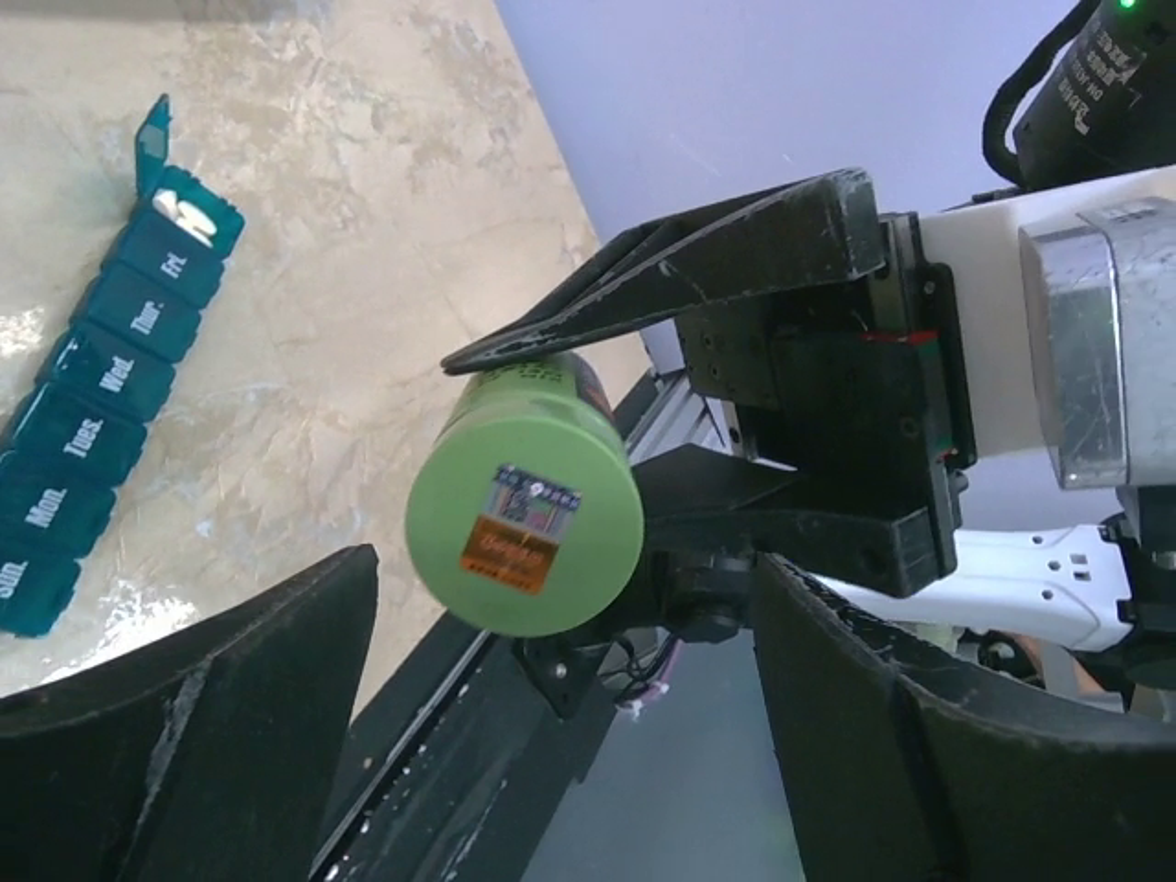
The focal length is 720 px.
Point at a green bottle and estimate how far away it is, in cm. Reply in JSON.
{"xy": [524, 522], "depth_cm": 14.7}
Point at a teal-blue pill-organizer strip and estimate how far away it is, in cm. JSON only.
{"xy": [76, 436], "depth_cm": 26.1}
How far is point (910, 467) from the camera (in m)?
0.170
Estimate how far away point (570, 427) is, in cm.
14.3
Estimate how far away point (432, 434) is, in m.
0.442
